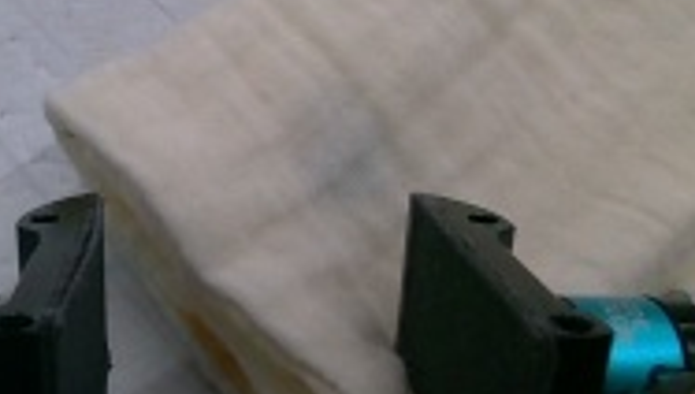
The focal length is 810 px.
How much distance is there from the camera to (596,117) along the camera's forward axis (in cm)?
13.1

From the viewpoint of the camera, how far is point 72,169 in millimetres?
123

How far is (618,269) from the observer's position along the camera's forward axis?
0.363 ft

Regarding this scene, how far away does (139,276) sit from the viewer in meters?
0.107

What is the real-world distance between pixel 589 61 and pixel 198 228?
82mm

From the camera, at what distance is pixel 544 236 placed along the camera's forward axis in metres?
0.111

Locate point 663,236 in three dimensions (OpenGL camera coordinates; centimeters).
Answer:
(4.1, -0.5, -11.7)

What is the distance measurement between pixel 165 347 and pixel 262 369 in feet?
0.081

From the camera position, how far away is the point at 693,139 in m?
0.142

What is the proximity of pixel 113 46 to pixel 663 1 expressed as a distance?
0.318 feet

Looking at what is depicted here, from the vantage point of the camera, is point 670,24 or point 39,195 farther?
point 670,24

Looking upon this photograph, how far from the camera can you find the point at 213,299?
0.306 feet

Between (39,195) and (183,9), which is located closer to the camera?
(39,195)

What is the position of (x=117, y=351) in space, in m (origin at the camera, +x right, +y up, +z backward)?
(-0.033, -0.022, -0.111)

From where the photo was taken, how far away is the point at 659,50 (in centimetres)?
15.1

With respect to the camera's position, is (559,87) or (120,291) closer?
(120,291)

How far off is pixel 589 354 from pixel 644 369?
12 mm

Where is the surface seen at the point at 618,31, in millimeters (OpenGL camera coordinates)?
(45, 28, -151)

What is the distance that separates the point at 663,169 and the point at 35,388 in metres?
0.101

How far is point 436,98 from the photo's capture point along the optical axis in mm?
122
